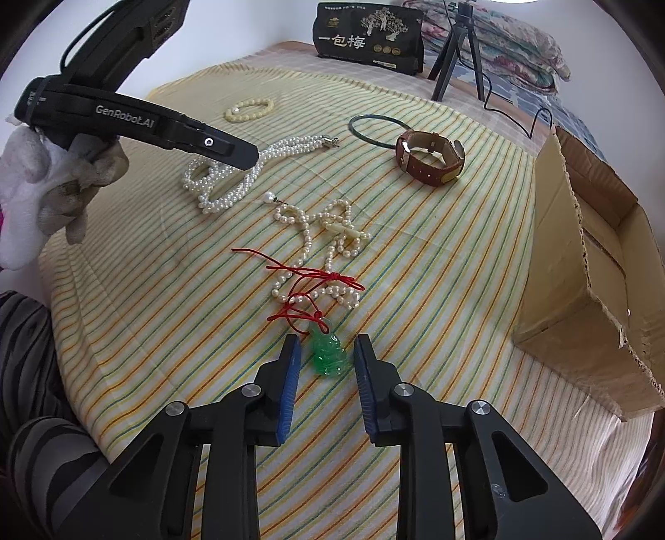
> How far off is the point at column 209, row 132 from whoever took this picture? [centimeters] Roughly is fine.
12
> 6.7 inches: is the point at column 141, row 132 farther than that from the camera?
No.
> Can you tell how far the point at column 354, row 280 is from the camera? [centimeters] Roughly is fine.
14
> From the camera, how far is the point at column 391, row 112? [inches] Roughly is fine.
9
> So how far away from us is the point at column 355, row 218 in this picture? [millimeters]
159
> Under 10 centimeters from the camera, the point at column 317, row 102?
No.
